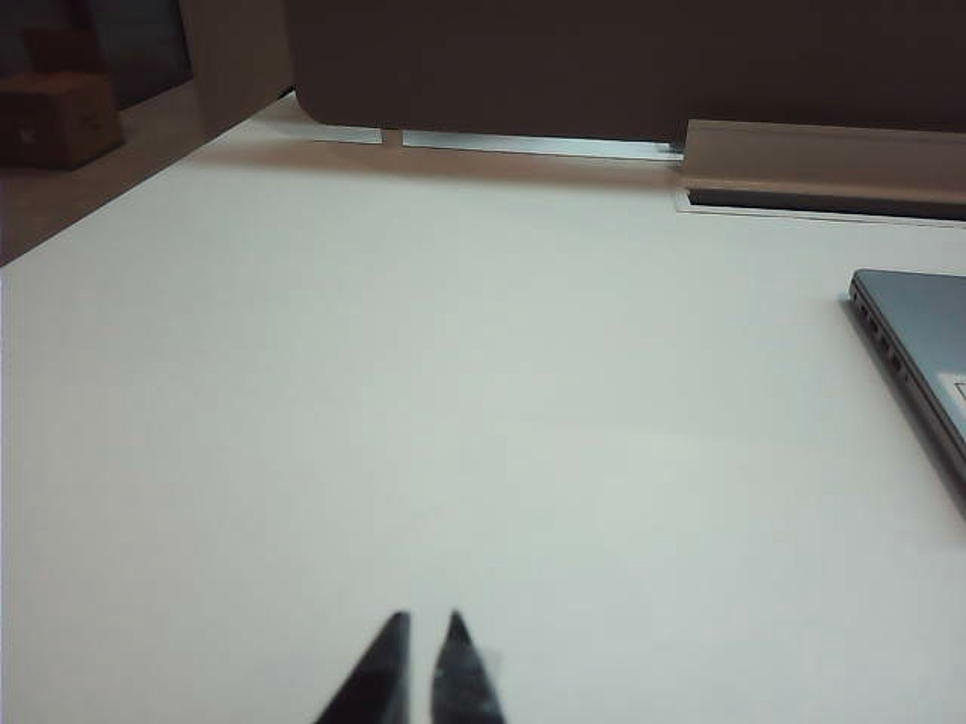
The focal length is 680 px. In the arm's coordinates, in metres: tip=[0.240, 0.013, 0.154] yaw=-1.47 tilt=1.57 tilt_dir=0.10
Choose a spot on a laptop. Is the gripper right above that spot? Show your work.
Laptop: at (910, 312)
Where the gripper would land: below the picture
Error right in the picture ≈ 0.263 m
Error up in the picture ≈ 0.320 m
Picture right, in the arm's axes = (cos(yaw), sin(yaw)) = (cos(-1.47), sin(-1.47)) = (0.101, -0.995)
Picture up, in the arm's axes = (-sin(yaw), cos(yaw)) = (0.995, 0.101)
Move = error right · picture right + error up · picture up = 0.263 · (0.101, -0.995) + 0.320 · (0.995, 0.101) = (0.345, -0.229) m
New position = tip + move = (0.240, 0.013) + (0.345, -0.229) = (0.585, -0.216) m
Distance to move = √(0.345² + (-0.229)²) = 0.414 m
Lined up (within 0.02 m)? 0.414 ≥ 0.02, so no
